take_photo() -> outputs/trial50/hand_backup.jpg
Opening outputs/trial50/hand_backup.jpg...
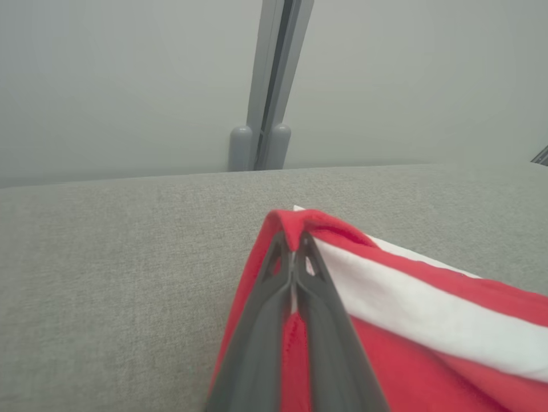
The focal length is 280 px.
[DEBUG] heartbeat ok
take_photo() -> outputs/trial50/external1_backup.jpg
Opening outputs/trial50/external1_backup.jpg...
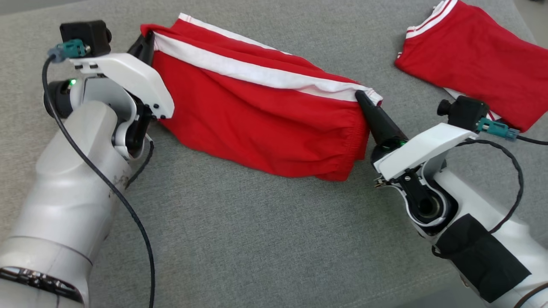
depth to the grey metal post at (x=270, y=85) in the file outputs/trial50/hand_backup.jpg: 0.433 meters.
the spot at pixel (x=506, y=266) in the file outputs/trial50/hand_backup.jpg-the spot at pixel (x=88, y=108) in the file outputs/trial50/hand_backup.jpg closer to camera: The spot at pixel (x=506, y=266) in the file outputs/trial50/hand_backup.jpg.
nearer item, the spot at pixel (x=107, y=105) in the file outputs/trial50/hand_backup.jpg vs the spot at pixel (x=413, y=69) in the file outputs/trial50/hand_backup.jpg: The spot at pixel (x=107, y=105) in the file outputs/trial50/hand_backup.jpg.
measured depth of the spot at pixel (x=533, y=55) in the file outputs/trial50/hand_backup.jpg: 0.487 meters.
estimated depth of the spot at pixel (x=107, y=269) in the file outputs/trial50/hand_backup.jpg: 0.160 meters.
